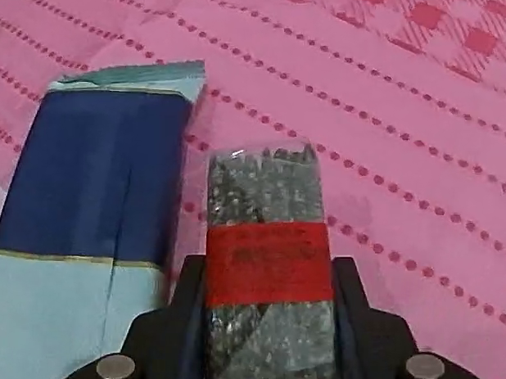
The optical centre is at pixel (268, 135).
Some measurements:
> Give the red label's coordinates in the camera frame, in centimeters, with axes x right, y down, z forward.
(-0.3, 2.3, 9.9)
